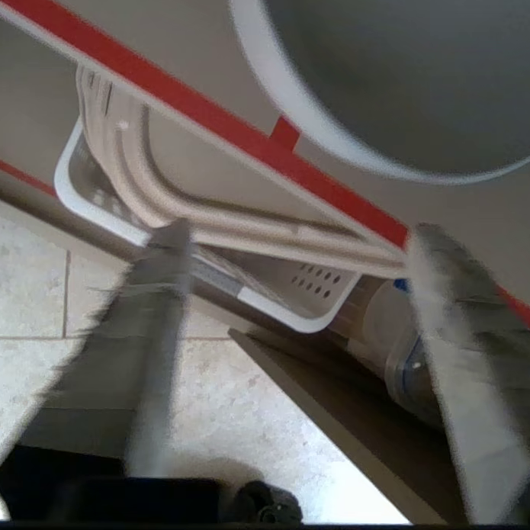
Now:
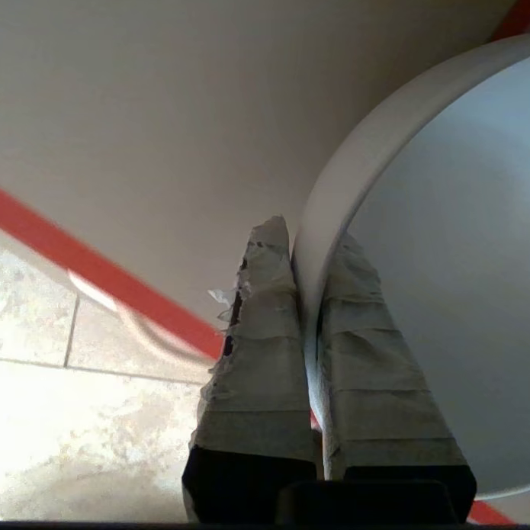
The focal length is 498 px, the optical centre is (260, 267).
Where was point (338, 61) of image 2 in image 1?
out of view
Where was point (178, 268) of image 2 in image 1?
[177, 51]
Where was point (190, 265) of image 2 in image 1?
[187, 47]
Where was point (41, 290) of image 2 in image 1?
[29, 263]
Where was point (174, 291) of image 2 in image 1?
[175, 75]
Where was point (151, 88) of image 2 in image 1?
out of view
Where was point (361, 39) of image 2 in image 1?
out of view
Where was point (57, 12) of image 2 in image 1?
out of view
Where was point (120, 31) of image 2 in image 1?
out of view
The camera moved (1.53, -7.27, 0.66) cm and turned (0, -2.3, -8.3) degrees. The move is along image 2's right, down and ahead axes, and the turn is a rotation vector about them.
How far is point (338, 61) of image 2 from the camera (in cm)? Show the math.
In image 1: out of view, so can't triangulate
Depth by eye ~ 15.1 cm
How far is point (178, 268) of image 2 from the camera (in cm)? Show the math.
In image 1: (177, 51)
Lens distortion: small
Without the rotation = (177, 51) rotated by (0, 2.3, 8.3) degrees = (229, 44)
Parallax in y = 44 - 268 = -224 px
Pixels from centre = 44 - 267 = -223 px
Depth = (focal length * move down - pixels from centre * move ahead) / parallax = (498 * (-7.27) - (-223) * 0.66) / (-224) = (-3620.46 - (-147.18)) / (-224) = -3473.28 / (-224) = 15.5 cm
